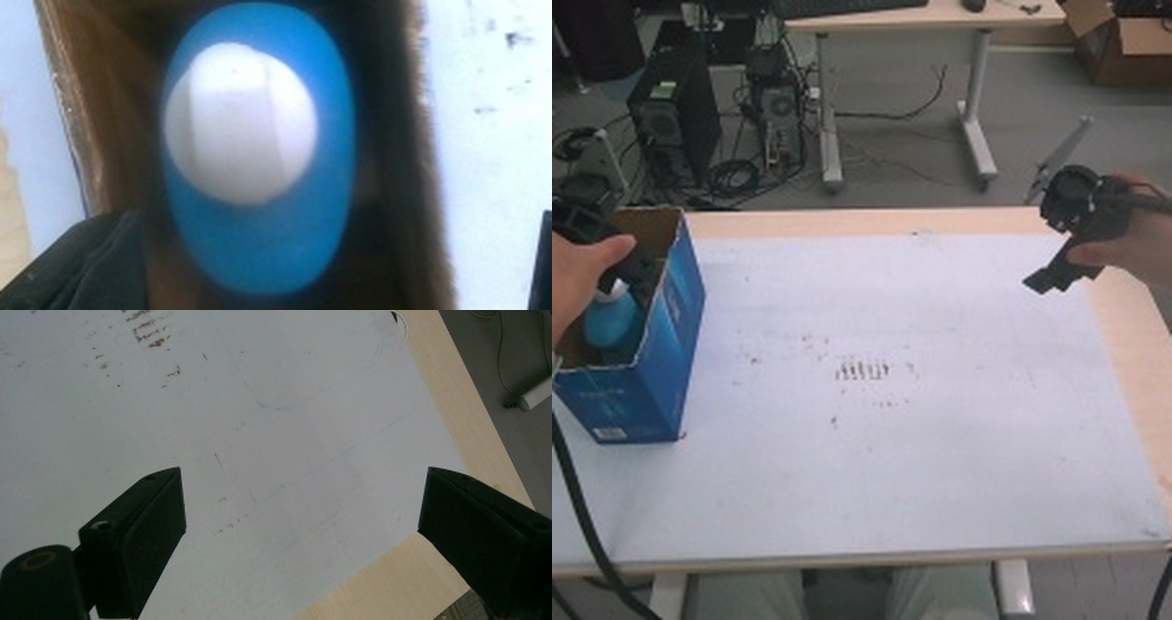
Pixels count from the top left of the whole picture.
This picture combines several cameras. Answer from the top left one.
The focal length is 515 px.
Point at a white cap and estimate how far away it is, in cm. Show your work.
Location: (240, 124)
Endpoints: (198, 188), (285, 63)
Apparent span = sqrt((285 - 198)^2 + (188 - 63)^2) = 152 px
Actual span: about 3.2 cm
Distance from the camera = focal length * actual span / apparent span = 515 * 3.2 / 152 = 10.8 cm
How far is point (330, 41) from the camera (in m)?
0.14
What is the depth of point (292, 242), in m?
0.13
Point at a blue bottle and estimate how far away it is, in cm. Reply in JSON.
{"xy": [259, 150], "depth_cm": 10.5}
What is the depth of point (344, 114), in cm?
13.6
